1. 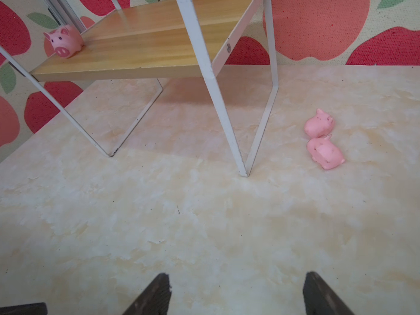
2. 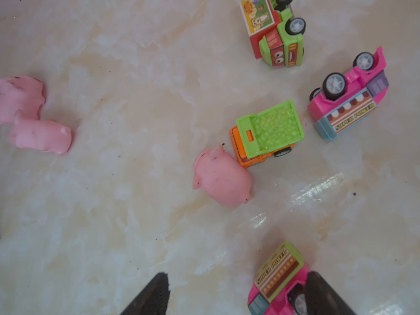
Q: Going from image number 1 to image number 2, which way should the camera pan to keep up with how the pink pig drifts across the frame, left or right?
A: Right
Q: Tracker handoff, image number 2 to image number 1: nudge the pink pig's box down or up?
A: Up
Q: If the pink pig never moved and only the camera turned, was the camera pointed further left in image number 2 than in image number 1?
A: Yes
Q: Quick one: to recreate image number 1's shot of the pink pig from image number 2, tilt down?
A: Yes
